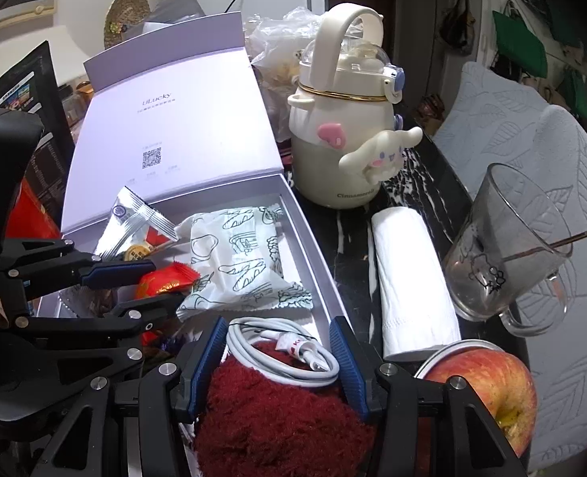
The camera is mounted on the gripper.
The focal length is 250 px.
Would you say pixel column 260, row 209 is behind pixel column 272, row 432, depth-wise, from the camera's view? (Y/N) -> Y
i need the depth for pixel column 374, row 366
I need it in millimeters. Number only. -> 77
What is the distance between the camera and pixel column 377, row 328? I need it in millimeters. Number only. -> 165
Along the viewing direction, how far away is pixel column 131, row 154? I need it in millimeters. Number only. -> 184
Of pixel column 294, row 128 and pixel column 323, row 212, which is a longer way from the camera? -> pixel column 323, row 212
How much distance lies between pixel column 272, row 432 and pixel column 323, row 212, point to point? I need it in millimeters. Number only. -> 207
